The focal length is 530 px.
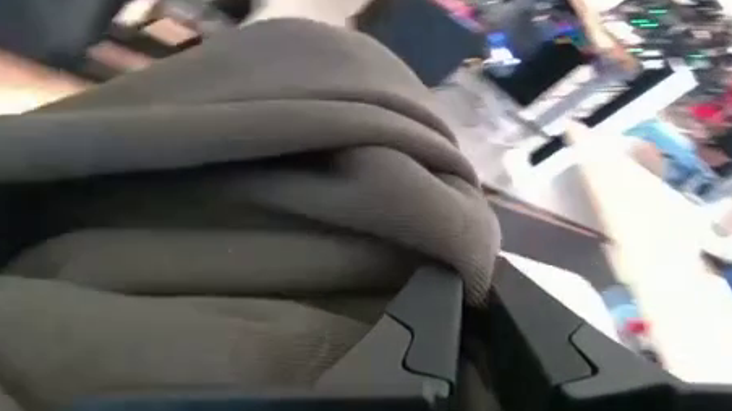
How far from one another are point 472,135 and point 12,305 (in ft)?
7.383

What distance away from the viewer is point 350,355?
0.064 metres

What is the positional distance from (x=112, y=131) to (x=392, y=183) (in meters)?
0.052

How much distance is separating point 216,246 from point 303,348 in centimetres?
2.9

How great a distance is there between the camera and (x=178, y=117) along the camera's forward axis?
0.330 feet

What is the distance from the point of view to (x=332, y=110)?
0.326ft

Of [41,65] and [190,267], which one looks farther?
[41,65]

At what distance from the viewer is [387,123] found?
10.1 centimetres

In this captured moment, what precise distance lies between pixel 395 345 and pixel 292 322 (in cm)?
3.7

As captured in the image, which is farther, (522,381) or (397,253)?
(397,253)

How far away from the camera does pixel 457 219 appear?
0.094 m

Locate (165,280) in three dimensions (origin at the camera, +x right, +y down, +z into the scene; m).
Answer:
(-0.039, 0.015, 0.108)

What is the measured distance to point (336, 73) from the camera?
0.378 ft

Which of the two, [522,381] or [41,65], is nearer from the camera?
[522,381]

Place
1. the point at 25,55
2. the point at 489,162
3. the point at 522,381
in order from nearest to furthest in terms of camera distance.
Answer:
the point at 522,381 < the point at 25,55 < the point at 489,162

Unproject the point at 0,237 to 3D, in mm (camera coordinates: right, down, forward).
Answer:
(-79, 7, 121)

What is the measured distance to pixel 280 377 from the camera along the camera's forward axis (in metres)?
0.093

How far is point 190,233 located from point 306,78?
0.133ft

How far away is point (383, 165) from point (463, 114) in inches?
90.55

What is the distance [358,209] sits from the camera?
0.096m

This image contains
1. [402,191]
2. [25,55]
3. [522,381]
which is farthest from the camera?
[25,55]

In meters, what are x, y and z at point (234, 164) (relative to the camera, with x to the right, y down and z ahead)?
(-0.026, -0.008, 0.108)

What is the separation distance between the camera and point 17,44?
400 mm
